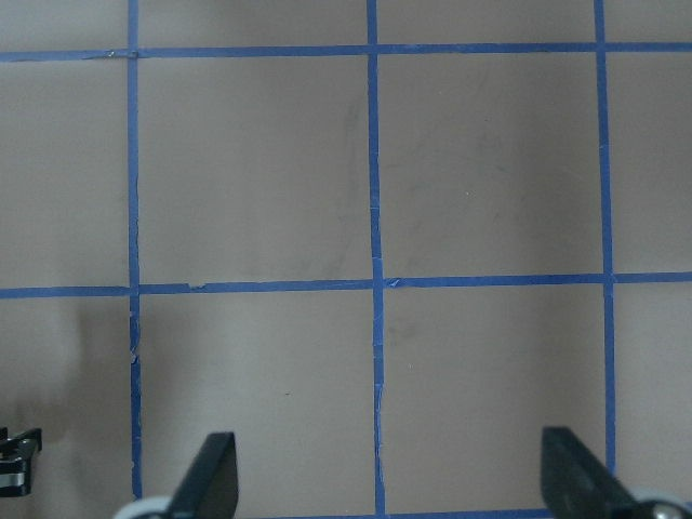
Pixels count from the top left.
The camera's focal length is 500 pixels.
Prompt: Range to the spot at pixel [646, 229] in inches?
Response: 20.2

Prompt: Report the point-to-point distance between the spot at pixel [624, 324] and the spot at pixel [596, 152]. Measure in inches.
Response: 7.0

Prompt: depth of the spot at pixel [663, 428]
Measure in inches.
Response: 20.2

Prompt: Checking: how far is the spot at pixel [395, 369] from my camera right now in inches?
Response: 19.9

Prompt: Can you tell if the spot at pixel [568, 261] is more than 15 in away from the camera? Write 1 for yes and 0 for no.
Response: 1

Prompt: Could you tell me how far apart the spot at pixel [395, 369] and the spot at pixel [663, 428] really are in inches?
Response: 11.1

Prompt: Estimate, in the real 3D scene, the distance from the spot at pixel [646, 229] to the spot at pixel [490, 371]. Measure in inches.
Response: 8.5

